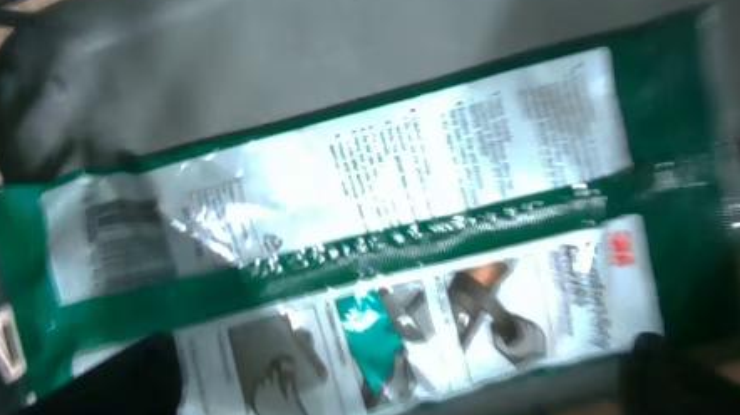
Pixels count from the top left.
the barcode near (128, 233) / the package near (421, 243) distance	12.0 cm
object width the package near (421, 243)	13.2 cm
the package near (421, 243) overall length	29.1 cm
